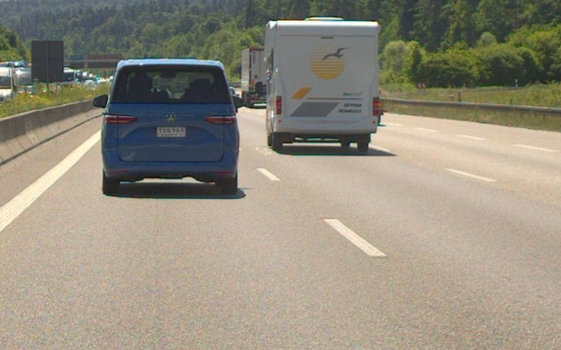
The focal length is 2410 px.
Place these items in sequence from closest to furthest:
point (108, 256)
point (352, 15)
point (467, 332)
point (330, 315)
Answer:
point (467, 332) → point (330, 315) → point (108, 256) → point (352, 15)

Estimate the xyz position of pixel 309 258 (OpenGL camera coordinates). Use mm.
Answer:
(257, -731, -21261)

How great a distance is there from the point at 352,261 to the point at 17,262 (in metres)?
2.90

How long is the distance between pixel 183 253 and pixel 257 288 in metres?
3.68

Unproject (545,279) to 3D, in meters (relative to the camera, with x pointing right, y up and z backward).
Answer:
(2.11, -0.83, -19.34)

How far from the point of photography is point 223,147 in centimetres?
3127

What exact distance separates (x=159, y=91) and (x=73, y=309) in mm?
15199

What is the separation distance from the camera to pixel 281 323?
50.5ft

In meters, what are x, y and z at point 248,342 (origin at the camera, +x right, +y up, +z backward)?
(-0.19, -0.98, -14.27)

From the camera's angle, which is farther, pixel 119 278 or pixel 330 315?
pixel 119 278

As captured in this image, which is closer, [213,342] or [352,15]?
[213,342]

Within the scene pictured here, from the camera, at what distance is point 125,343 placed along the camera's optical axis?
46.2 ft

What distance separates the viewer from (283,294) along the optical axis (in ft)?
57.6

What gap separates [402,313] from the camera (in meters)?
16.3

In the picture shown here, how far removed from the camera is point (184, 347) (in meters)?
13.9

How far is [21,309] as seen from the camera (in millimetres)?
16060

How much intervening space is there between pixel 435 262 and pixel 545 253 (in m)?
1.70

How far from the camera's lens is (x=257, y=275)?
1941cm

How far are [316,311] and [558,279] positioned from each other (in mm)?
3608

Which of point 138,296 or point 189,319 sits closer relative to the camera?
point 189,319

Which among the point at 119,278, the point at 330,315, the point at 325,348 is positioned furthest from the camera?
the point at 119,278

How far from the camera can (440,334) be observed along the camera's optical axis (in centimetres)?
1496

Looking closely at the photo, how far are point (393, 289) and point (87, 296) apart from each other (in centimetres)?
252
